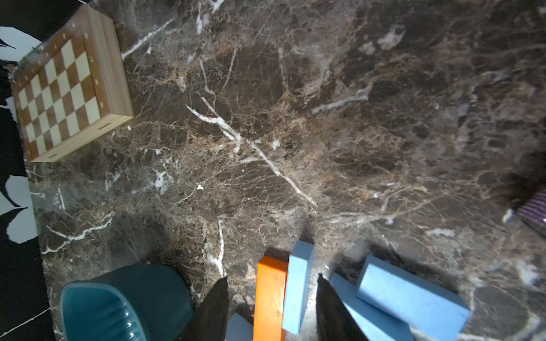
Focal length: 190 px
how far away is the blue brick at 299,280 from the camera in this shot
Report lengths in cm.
I'd estimate 14.9 centimetres.
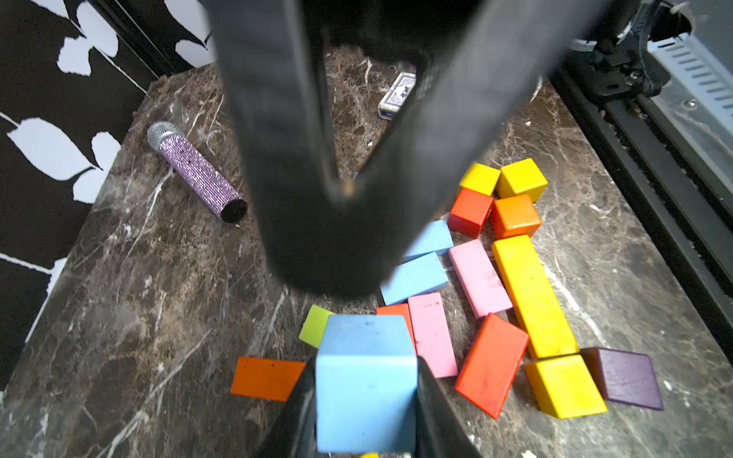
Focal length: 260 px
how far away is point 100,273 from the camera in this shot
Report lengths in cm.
I'd estimate 35.6 centimetres.
